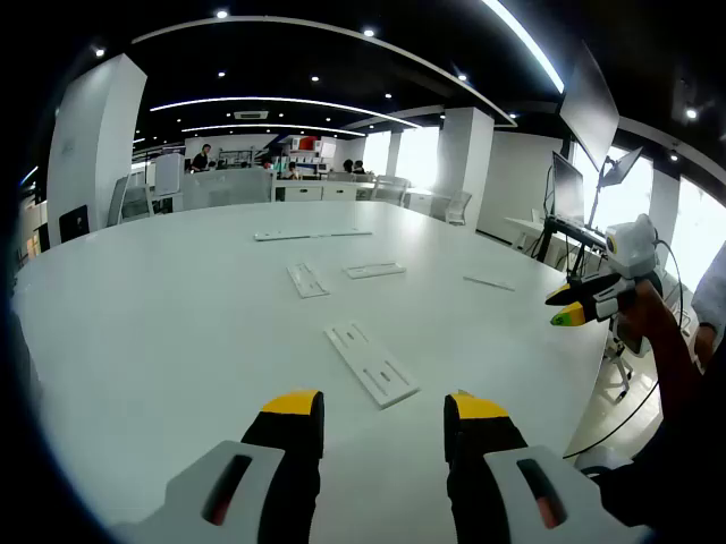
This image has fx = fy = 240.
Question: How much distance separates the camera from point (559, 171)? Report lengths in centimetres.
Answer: 59.6 cm

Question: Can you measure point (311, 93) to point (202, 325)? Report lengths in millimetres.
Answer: 5391 mm

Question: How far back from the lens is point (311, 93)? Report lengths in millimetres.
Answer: 3708 mm

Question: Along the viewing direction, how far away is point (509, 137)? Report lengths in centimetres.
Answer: 390.1 cm

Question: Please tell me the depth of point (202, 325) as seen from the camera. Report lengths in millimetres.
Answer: 201 mm

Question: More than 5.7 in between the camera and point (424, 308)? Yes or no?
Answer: yes

